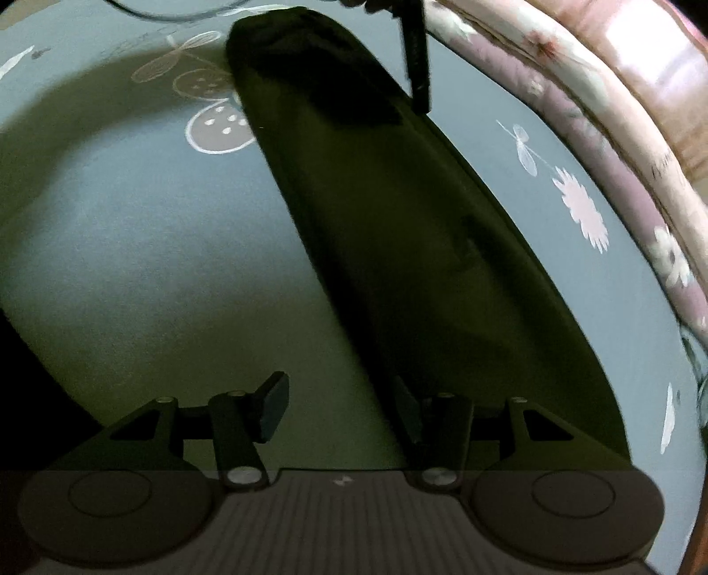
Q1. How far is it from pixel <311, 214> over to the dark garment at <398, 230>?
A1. 6.1cm

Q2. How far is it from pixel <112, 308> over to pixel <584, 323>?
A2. 41.4cm

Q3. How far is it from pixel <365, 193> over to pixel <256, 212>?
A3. 8.1cm

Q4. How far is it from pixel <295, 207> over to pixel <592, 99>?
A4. 60.0cm

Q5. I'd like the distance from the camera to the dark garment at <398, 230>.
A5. 22.4cm

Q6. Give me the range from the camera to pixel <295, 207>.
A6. 21.7cm

